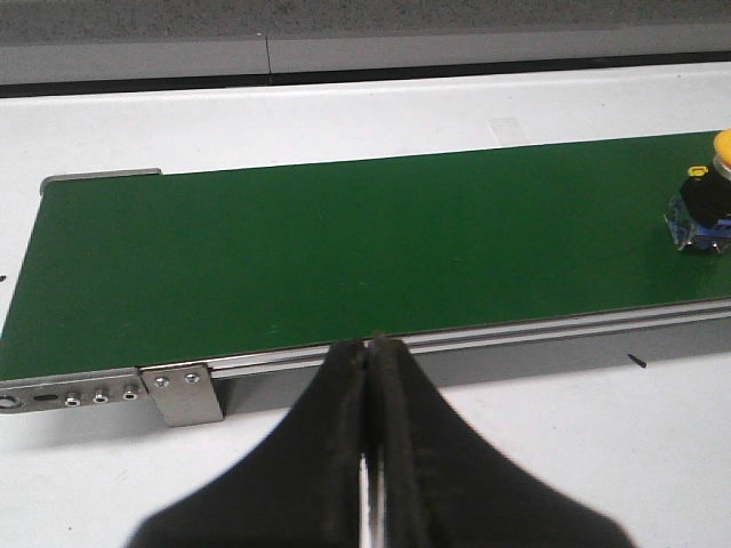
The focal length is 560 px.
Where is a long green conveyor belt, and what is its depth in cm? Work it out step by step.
Position in the image: (161, 268)
Opposite edges: (19, 282), (662, 215)
Apparent span = √((662 − 19)² + (282 − 215)²) = 646 px
Real span ≈ 40.6 cm
Distance from the camera = focal length × real span ÷ apparent span = 560 × 40.6 ÷ 646 = 35.2 cm
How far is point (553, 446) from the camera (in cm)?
34.6
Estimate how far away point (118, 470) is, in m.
0.327
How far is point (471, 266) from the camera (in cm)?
34.7
